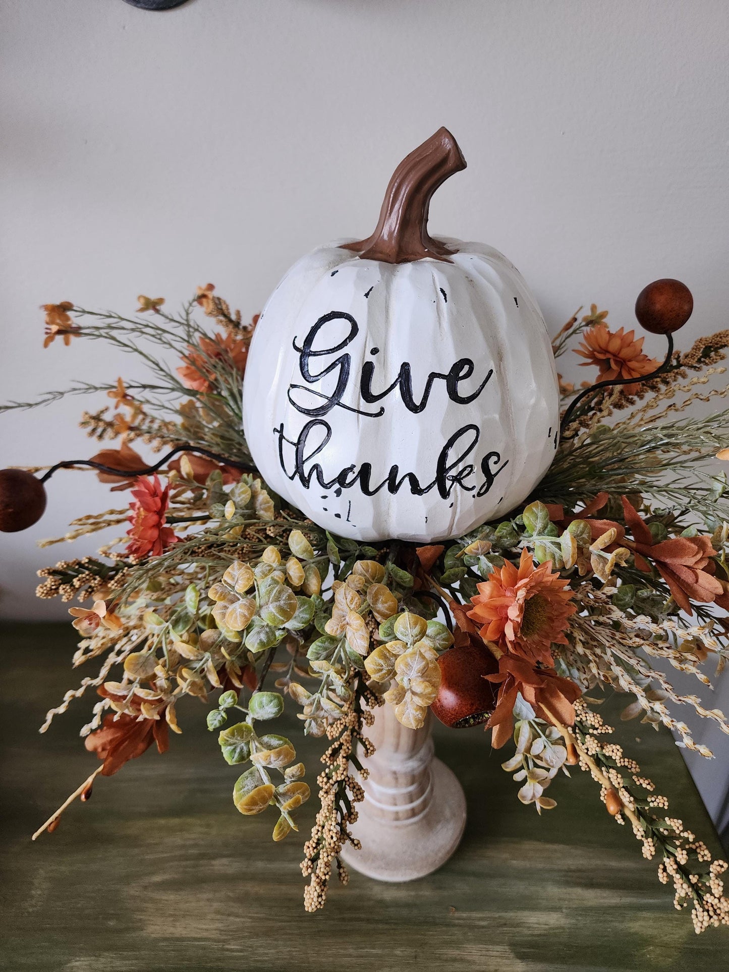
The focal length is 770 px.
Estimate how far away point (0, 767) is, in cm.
69.5
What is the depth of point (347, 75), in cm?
60.8
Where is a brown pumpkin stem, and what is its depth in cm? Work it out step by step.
Position in the image: (412, 204)
Opposite edges: (385, 263), (447, 129)
Apparent size = sqrt((447 - 385)^2 + (263 - 129)^2) = 148 px
Physical size ≈ 8.8 cm
Distance = focal length * physical size / apparent size = 770 * 8.8 / 148 = 45.8 cm
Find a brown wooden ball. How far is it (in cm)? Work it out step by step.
Position in the image: (465, 686)
Opposite edges: (458, 728), (474, 639)
Apparent size = sqrt((474 - 458)^2 + (728 - 639)^2) = 90 px
Physical size ≈ 4.9 cm
Distance = focal length * physical size / apparent size = 770 * 4.9 / 90 = 41.9 cm
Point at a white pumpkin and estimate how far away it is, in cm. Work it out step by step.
Position in the image: (403, 376)
Opposite edges: (386, 536), (441, 128)
Apparent size = sqrt((441 - 386)^2 + (536 - 128)^2) = 412 px
Physical size ≈ 23.6 cm
Distance = focal length * physical size / apparent size = 770 * 23.6 / 412 = 44.1 cm
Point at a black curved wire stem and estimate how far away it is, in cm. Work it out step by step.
Position in the image: (147, 468)
Opposite edges: (42, 476), (254, 466)
Apparent size = sqrt((254 - 42)^2 + (476 - 466)^2) = 212 px
Physical size ≈ 13.3 cm
Distance = focal length * physical size / apparent size = 770 * 13.3 / 212 = 48.3 cm
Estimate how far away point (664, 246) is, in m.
0.674
